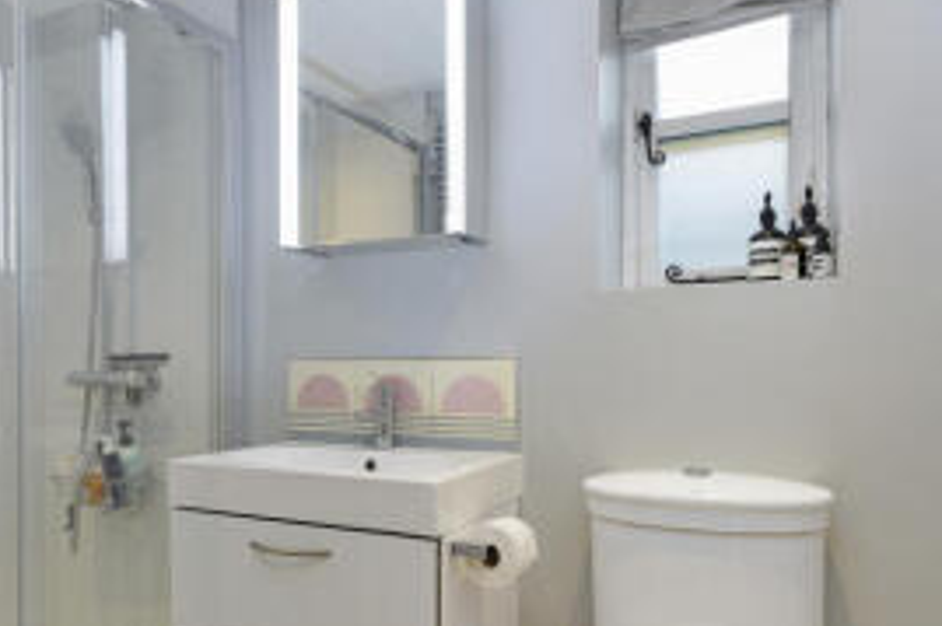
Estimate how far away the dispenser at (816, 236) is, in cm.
119.7
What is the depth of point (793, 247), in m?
1.16
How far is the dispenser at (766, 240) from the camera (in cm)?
124.5
